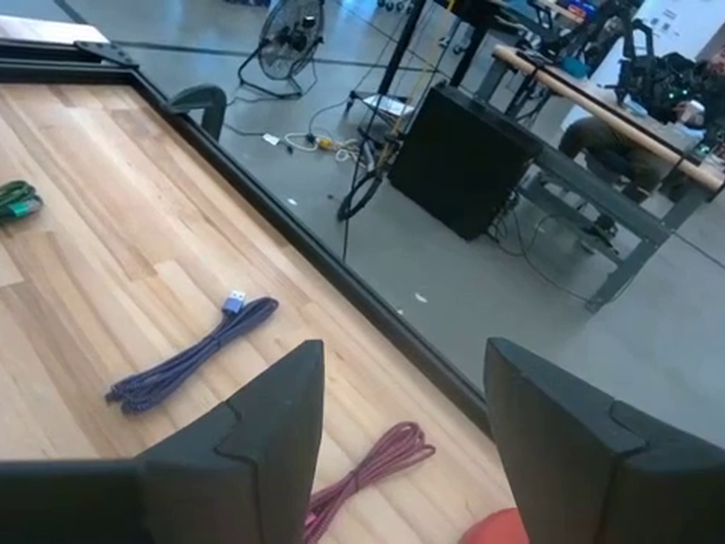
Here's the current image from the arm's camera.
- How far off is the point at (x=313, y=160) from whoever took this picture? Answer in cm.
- 266.9 centimeters
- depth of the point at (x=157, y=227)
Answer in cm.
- 49.2 centimeters
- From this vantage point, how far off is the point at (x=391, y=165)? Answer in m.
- 2.748 meters
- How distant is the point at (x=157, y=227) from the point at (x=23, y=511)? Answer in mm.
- 495 millimeters
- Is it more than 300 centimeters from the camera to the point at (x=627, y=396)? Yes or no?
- no
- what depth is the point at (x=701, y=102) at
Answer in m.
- 2.588 meters
